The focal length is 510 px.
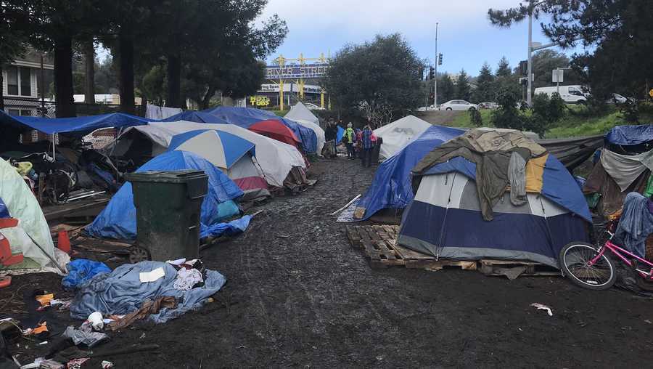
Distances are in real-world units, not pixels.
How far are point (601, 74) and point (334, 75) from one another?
90.5ft

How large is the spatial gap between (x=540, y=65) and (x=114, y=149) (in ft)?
196

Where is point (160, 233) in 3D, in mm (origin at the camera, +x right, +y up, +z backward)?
(-2360, -697, -7250)

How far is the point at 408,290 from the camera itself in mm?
6395

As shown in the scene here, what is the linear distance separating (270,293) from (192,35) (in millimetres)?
15744

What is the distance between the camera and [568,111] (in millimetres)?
25594

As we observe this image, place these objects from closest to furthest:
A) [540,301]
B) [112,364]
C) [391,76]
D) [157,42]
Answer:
[112,364] → [540,301] → [157,42] → [391,76]

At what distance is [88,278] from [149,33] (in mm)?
12621

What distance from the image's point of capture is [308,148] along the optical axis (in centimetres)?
2638

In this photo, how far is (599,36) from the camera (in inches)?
535

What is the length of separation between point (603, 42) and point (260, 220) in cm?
1006

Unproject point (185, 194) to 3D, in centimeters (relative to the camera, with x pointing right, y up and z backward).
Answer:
(-201, -14, -725)

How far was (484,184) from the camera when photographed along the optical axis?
733 centimetres

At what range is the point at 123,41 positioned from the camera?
18594mm

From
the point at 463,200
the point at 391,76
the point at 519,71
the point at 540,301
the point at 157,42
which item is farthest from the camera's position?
the point at 391,76

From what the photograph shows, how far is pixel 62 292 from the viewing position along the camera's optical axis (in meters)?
6.19

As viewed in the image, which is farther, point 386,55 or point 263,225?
point 386,55

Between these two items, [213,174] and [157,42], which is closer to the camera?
[213,174]

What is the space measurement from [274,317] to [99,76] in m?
69.0

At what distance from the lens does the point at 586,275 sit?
671cm

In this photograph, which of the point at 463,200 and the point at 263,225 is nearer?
the point at 463,200

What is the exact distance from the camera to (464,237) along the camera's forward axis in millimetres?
7410

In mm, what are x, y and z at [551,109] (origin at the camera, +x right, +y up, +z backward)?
(8631, 2886, -19578)
